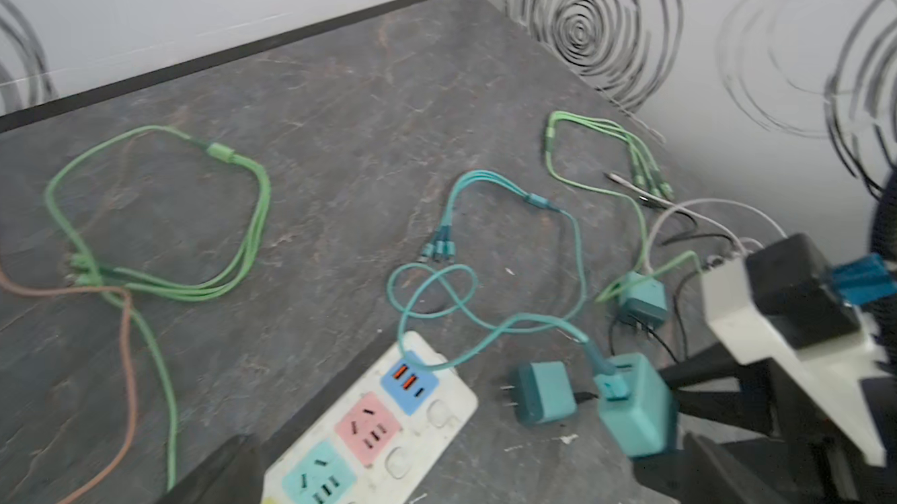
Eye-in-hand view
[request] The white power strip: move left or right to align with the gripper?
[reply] right
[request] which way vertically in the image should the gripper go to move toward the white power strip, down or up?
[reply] down
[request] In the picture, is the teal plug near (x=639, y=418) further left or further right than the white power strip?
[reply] right
